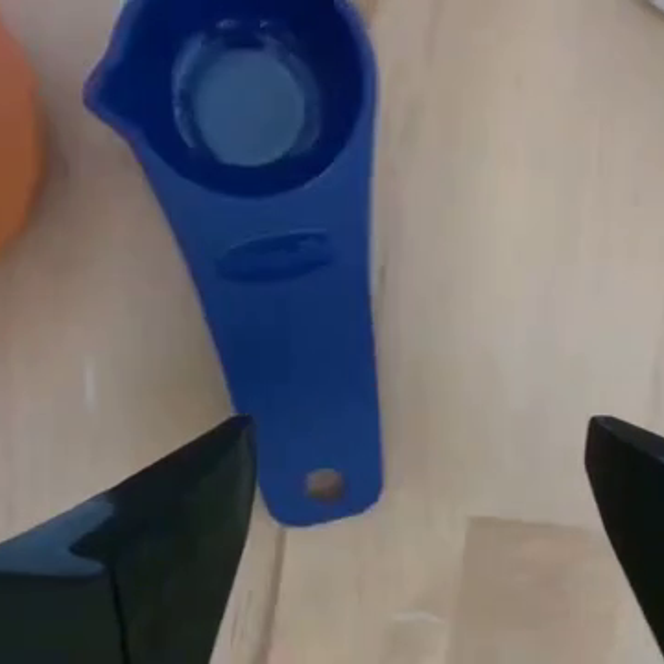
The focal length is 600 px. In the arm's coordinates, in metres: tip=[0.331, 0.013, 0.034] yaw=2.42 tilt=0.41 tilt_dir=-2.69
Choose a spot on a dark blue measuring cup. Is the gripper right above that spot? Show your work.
Dark blue measuring cup: pixel (233, 82)
Where the gripper would land: (385, 408)
Gap right in the image: about -0.039 m
Gap up in the image: about 0.078 m
Image right, in the arm's axes = (cos(yaw), sin(yaw)) = (cos(2.42), sin(2.42)) = (-0.751, 0.661)
Image up, in the arm's axes = (-sin(yaw), cos(yaw)) = (-0.661, -0.751)
Move = gap right * image right + gap up * image up = -0.039 * (-0.751, 0.661) + 0.078 * (-0.661, -0.751) = (-0.022, -0.084) m
Target = tip + move = (0.331, 0.013) + (-0.022, -0.084) = (0.309, -0.071) m
Distance to move = sqrt((-0.022)^2 + (-0.084)^2) = 0.087 m
Lined up (within 0.02 m)? 0.087 >= 0.02, so no
